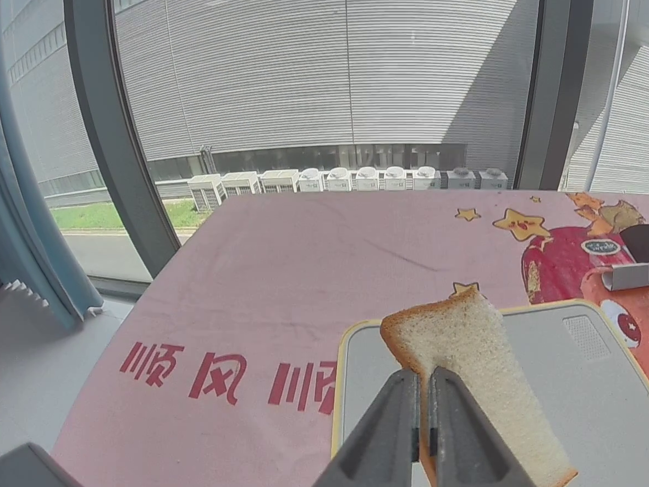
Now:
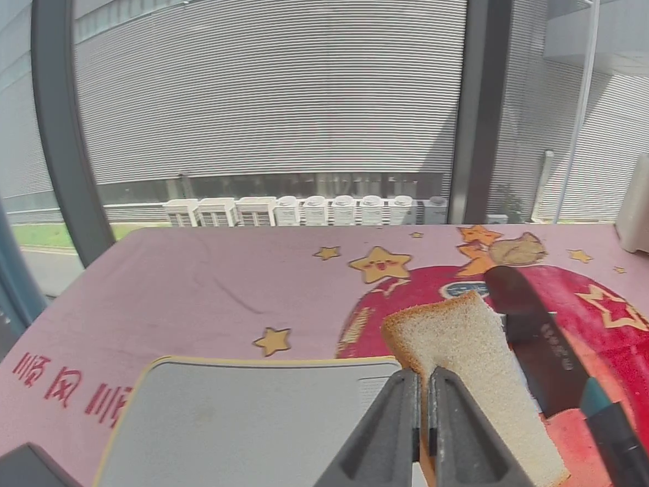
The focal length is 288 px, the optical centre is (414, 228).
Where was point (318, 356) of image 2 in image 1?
[516, 316]
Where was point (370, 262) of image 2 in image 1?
[511, 222]
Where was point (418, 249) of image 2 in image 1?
[545, 211]
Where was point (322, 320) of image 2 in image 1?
[497, 280]
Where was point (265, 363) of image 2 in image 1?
hidden
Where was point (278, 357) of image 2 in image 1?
hidden
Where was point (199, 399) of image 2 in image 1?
hidden
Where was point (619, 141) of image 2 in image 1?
out of view
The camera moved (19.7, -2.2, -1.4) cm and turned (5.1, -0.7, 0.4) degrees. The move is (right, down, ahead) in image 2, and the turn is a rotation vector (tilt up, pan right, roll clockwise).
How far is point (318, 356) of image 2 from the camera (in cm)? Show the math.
In image 1: (516, 316)
Lens distortion: too large to triangulate
Estimated depth ≈ 26.4 cm
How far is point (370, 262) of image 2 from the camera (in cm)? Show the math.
In image 1: (511, 222)
Lens distortion: small
With the camera's turn undone = (511, 222) rotated by (-5.1, 0.7, -0.4) degrees = (515, 247)
Parallax in x = 515 - 370 = 145 px
Pixels from centre = 515 - 414 = 101 px
Depth = (focal length * move right - pixels from centre * move ahead) / parallax = (288 * 19.7 - 101 * (-1.4)) / 145 = (5673.6 - (-141.4)) / 145 = 5815 / 145 = 40.1 cm
